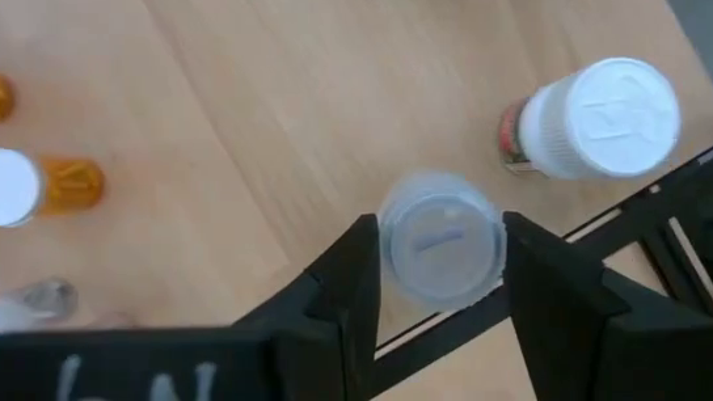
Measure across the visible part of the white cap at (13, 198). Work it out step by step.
Physical size ≈ 4.5 cm
Endpoints: (13, 150), (13, 226)
Size in the image = 226 - 150 = 76 px
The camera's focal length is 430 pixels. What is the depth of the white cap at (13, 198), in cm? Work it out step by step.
Distance from the camera = focal length · physical size / size in the image = 430 · 4.5 / 76 = 25.5 cm
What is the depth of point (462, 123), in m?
0.33
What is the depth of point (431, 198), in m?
0.11
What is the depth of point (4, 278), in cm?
31.2
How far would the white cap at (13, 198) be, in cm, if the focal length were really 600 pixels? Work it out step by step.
Distance from the camera = focal length · physical size / size in the image = 600 · 4.5 / 76 = 35.5 cm
